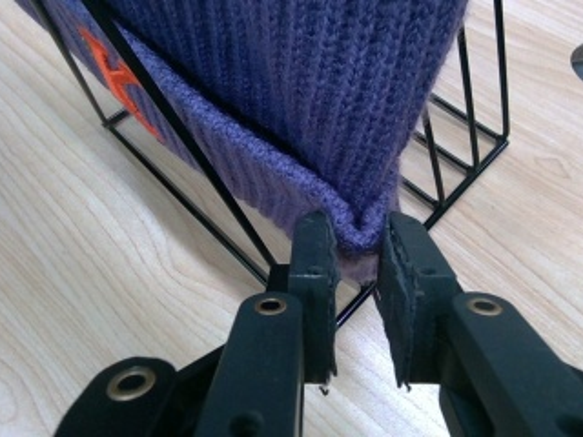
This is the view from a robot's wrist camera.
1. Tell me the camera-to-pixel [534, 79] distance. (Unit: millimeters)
Looks like 247 mm.
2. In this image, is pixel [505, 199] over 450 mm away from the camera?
no
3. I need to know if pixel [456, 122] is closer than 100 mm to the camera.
no
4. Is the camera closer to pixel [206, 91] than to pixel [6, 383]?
yes
